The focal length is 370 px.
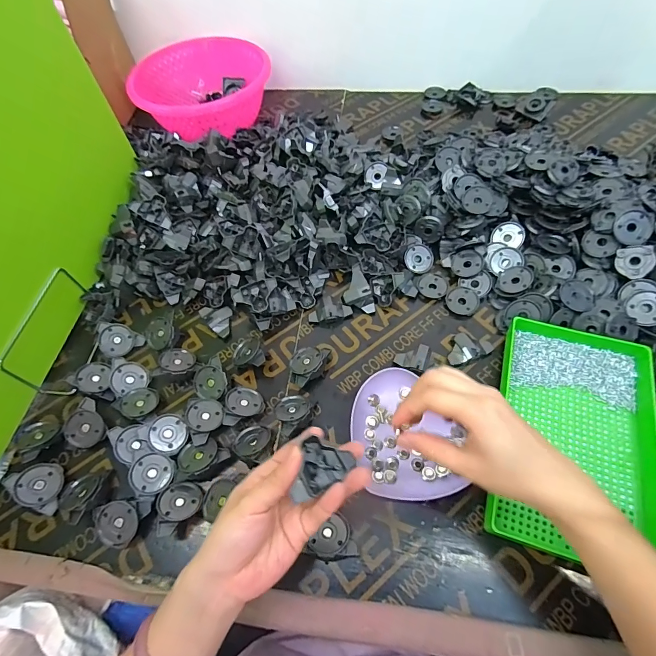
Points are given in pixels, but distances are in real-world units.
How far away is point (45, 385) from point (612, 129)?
994 millimetres

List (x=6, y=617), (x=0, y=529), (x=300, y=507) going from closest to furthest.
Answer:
(x=300, y=507)
(x=0, y=529)
(x=6, y=617)

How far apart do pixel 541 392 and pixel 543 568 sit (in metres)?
0.177

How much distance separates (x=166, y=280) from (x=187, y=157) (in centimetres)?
22.2

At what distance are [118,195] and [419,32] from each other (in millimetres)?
619

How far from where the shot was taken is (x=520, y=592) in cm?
34.8

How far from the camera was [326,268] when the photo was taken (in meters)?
0.547

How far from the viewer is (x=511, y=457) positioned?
0.833 ft

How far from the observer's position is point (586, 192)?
0.493m

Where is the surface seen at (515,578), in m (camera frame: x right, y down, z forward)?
(0.179, 0.239, 0.355)

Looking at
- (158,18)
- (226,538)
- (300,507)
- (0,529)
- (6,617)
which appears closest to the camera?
(226,538)

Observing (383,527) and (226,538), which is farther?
(383,527)

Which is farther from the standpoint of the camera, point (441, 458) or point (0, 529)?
point (0, 529)

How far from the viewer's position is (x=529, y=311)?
46.9cm

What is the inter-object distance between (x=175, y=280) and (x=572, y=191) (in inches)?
22.25

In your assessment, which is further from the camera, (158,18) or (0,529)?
(158,18)

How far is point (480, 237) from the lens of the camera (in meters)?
0.534

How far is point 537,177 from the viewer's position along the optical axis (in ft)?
1.681

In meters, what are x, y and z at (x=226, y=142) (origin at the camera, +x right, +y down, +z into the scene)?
(-0.176, -0.321, 0.645)

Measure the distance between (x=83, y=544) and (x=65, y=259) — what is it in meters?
0.337

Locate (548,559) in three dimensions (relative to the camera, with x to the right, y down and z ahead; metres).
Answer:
(0.212, 0.223, 0.358)

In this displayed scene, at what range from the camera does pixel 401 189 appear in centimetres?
54.9

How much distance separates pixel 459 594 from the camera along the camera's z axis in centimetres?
34.9
